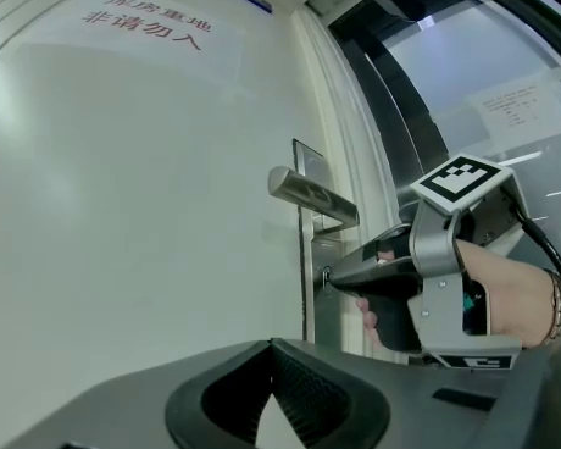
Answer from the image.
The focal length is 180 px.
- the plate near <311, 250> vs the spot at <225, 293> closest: spot at <225, 293>
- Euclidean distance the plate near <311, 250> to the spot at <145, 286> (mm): 209
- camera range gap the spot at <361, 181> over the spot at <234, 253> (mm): 178
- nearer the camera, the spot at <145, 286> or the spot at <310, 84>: spot at <145, 286>
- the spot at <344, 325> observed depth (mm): 268
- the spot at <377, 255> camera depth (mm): 157
